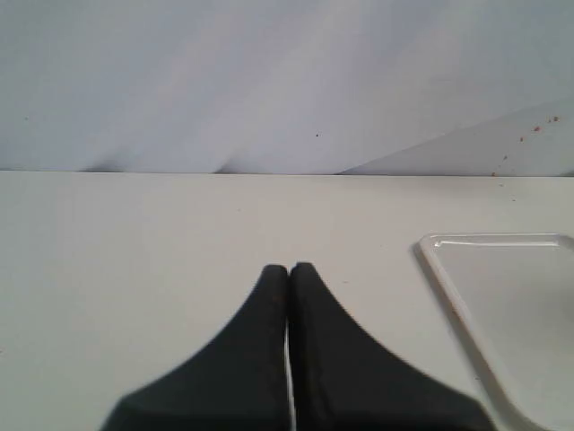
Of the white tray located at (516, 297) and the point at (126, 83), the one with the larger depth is the point at (126, 83).
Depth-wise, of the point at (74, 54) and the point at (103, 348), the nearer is the point at (103, 348).
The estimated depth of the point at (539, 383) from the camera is 34 centimeters.
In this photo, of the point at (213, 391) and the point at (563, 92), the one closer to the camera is the point at (213, 391).
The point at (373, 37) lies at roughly 60 centimeters from the camera.
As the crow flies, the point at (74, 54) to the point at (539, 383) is 63 centimeters.
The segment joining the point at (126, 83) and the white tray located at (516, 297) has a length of 54 centimeters.
